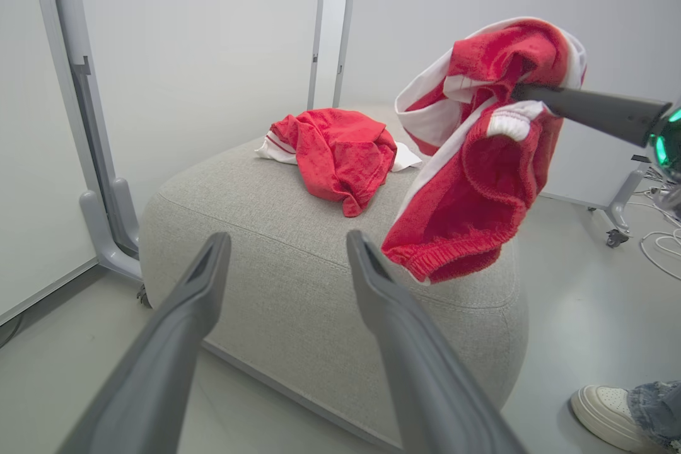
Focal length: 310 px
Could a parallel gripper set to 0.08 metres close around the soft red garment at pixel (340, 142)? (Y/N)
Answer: N
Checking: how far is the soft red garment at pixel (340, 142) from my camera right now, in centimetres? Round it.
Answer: Roughly 39 centimetres
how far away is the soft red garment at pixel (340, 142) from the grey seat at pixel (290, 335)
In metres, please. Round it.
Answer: Roughly 0.25 metres
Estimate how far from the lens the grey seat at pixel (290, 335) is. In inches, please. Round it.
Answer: Roughly 15 inches
